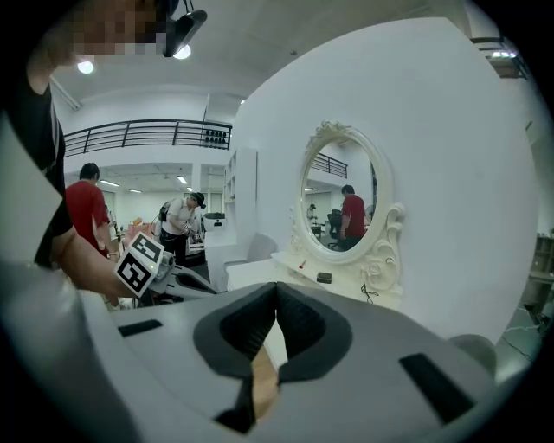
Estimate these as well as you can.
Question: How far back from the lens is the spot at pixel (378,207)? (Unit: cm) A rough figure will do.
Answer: Looks like 40cm.

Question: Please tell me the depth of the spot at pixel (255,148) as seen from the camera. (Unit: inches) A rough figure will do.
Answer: 61in, roughly.

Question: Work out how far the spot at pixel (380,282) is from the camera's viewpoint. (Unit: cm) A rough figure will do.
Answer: It's 38cm away.

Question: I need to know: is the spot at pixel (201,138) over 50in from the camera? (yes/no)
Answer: Yes.

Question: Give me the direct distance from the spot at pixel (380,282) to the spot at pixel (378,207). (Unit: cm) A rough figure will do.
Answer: Somewhere around 28cm.

